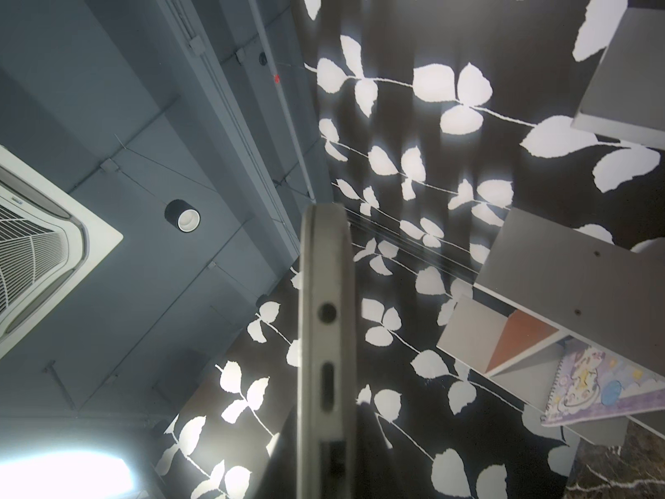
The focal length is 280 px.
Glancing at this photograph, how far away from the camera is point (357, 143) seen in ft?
2.632

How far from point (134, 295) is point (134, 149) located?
3.995ft

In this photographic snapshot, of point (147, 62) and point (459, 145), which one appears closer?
point (459, 145)

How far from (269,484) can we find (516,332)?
625mm

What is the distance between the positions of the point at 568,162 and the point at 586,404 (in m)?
0.385

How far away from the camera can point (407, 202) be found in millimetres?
860

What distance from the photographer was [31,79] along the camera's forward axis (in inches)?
63.13

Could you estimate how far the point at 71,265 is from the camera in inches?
55.83

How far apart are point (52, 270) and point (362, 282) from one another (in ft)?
5.034

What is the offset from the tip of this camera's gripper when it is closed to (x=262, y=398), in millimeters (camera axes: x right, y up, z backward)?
(-218, -382, -764)

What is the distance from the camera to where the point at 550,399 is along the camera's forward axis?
57.5 centimetres

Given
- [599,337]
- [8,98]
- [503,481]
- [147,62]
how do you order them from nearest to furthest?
[599,337] < [503,481] < [8,98] < [147,62]

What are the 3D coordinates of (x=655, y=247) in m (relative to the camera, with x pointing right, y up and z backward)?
(0.591, 0.004, -0.525)

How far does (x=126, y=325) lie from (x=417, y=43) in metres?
3.109

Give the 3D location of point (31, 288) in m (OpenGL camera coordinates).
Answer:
(-1.436, -0.174, -1.295)

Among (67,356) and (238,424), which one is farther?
(67,356)

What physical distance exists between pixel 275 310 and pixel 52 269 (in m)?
1.238

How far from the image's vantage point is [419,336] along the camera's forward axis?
87.9 centimetres

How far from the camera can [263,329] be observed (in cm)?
96.5

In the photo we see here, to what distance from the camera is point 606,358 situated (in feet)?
1.557

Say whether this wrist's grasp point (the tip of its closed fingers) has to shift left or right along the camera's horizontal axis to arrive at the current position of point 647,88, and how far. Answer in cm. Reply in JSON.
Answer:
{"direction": "right", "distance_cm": 21.4}

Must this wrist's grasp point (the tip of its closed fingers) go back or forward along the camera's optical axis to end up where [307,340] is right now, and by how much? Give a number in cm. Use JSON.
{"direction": "back", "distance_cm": 3.0}

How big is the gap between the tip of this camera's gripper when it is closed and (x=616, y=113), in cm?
25.2

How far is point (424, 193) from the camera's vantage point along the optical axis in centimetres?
78.7

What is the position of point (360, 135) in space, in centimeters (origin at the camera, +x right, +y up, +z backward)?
(7.5, 29.0, -77.3)

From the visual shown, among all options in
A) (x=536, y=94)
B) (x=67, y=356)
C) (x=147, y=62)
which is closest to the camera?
(x=536, y=94)
